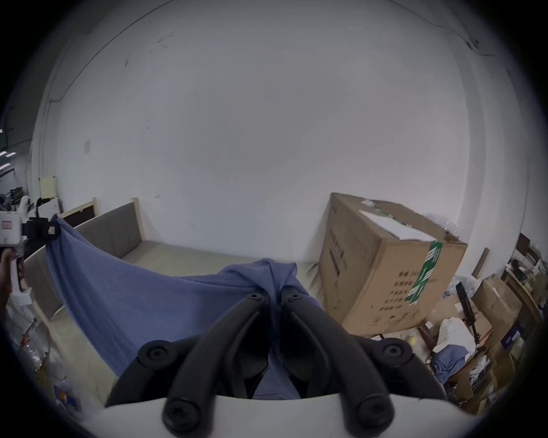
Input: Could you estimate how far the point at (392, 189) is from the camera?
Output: Approx. 35.4 inches
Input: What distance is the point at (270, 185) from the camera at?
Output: Approx. 38.1 inches
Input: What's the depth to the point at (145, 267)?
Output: Approx. 33.1 inches
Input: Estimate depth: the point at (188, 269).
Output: Approx. 35.7 inches
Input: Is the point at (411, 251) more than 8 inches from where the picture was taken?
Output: Yes
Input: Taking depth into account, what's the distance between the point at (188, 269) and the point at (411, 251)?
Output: Approx. 44.2 inches
